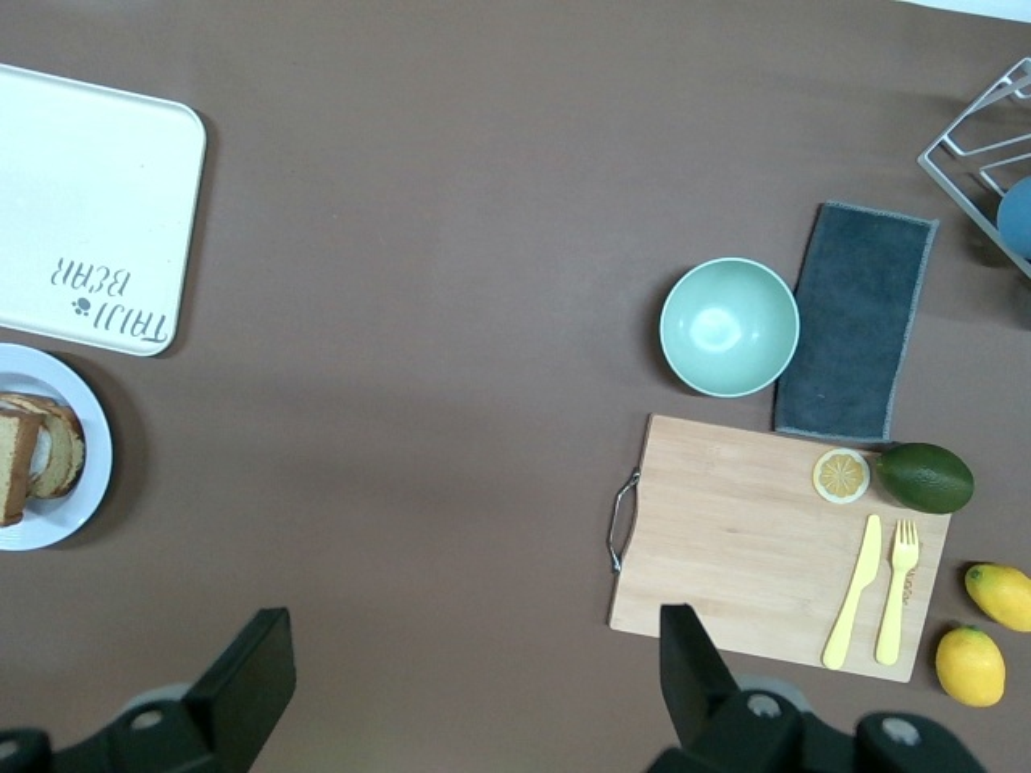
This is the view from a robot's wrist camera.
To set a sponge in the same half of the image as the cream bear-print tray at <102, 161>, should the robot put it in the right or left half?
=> left
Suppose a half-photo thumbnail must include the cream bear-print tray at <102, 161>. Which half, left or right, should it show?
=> left
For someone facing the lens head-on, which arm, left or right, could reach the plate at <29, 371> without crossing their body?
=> right
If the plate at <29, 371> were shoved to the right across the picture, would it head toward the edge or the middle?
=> the middle
